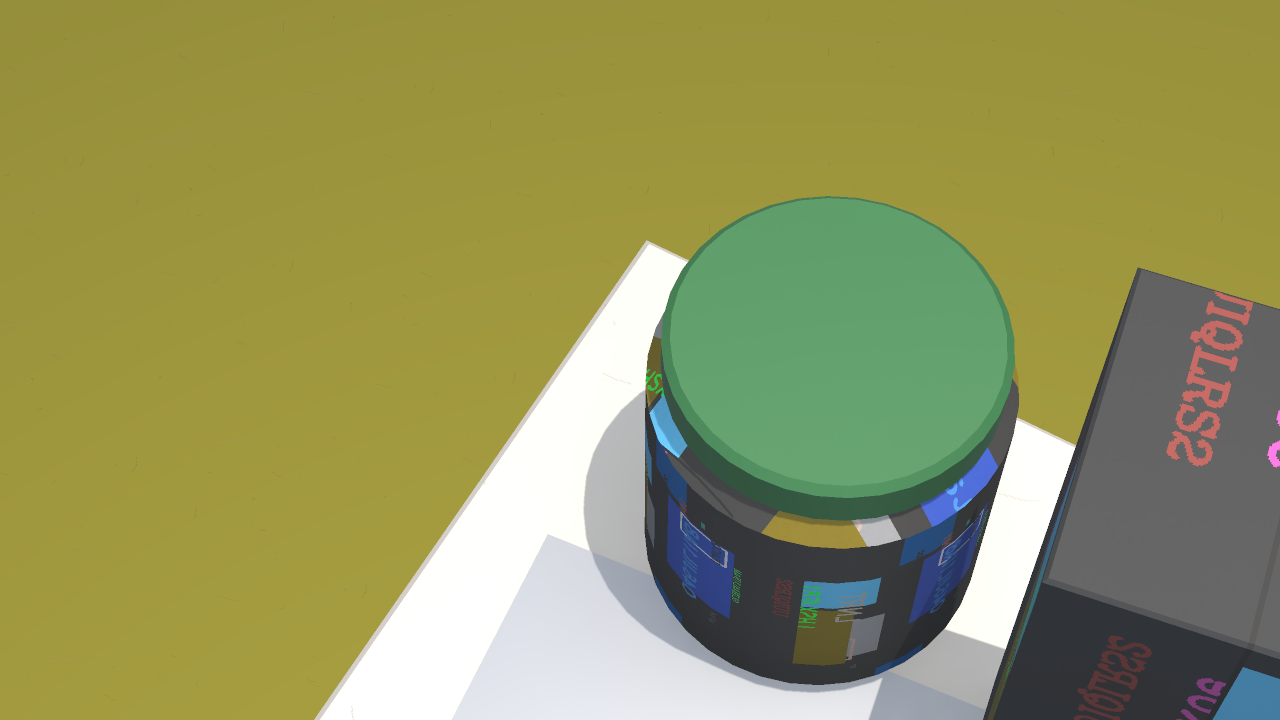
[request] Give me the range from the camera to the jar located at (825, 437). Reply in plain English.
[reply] The distance between the camera and the jar located at (825, 437) comes out to 0.500 m.
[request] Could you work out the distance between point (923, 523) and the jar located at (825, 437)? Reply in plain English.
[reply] Going straight from point (923, 523) to the jar located at (825, 437) covers 0.032 m.
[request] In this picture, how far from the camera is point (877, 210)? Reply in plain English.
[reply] The distance from the camera to point (877, 210) is 0.531 m.
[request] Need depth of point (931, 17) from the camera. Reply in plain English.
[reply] Seen from the camera, point (931, 17) lies at a depth of 1.621 m.
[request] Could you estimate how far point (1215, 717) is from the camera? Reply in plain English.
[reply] Point (1215, 717) sits 0.402 m from the camera.
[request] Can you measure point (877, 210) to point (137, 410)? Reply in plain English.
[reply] The direct distance between point (877, 210) and point (137, 410) works out to 0.999 m.
